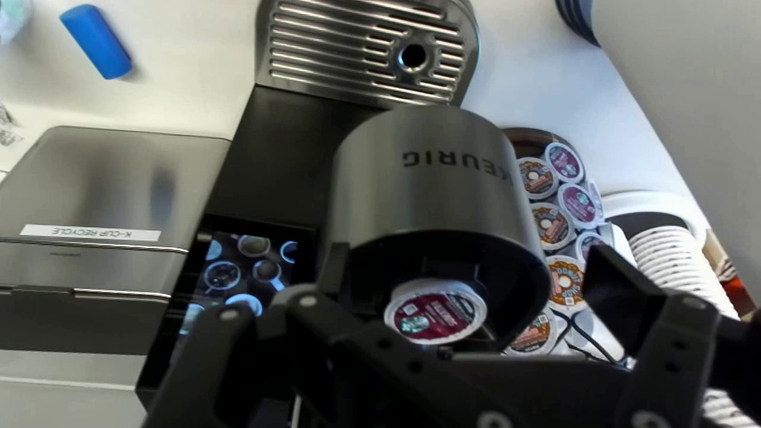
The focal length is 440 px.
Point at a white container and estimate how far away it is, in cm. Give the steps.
Location: (436, 314)
Edge pixels: (384, 311), (487, 311)
Apparent size = 487 - 384 = 103 px
Real size ≈ 5.2 cm
Depth = focal length * real size / apparent size = 440 * 5.2 / 103 = 22.2 cm
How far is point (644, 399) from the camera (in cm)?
7.4
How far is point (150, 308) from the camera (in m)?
0.384
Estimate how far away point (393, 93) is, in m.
0.425
